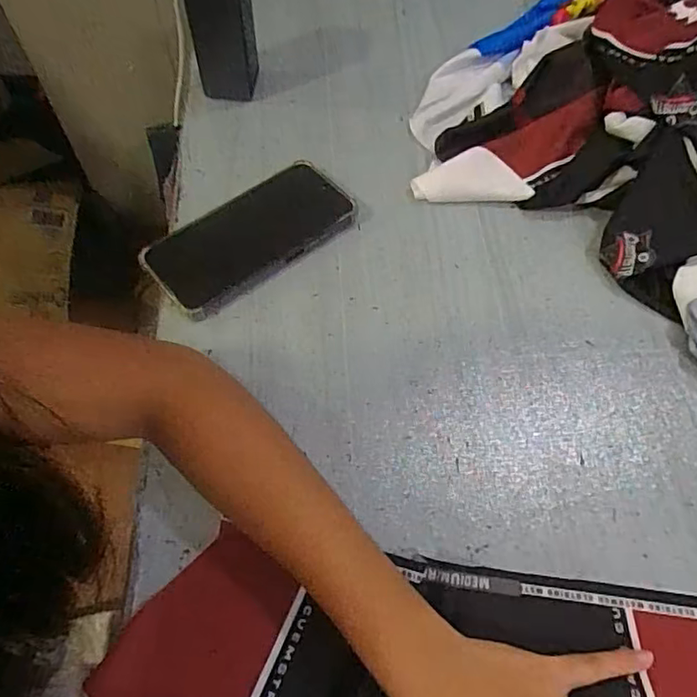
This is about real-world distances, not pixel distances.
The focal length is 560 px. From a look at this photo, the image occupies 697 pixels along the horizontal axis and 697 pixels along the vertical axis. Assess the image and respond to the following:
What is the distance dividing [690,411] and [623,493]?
84 millimetres

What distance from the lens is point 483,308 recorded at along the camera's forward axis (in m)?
0.443

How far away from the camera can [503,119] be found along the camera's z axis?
496 mm

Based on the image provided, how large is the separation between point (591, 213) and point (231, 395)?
0.348m

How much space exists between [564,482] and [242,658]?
22.9 cm

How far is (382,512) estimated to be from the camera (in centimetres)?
35.8

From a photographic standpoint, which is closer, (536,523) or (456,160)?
(536,523)

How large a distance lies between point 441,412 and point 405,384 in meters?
0.033

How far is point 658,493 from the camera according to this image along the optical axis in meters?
0.370

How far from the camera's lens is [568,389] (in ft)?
1.325

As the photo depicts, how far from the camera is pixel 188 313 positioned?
0.425 metres

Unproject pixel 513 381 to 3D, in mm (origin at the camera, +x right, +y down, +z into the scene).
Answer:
(121, 24, 408)

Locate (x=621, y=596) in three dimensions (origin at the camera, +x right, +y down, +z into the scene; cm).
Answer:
(16.5, 15.0, 33.6)

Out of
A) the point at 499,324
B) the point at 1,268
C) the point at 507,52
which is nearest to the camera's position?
the point at 499,324

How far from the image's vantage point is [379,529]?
1.155 ft

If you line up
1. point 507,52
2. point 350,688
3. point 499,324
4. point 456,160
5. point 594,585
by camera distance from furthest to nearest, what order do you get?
point 507,52 > point 456,160 > point 499,324 > point 594,585 > point 350,688

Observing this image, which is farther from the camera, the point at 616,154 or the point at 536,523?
the point at 616,154

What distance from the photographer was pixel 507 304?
0.446 meters

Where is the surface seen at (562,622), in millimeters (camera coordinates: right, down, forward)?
(126, 161, 327)

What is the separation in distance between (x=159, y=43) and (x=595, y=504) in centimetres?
118.0

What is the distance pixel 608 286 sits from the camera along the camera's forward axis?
45.0cm

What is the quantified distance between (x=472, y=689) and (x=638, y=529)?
0.519ft

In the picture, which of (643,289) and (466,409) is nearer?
(466,409)
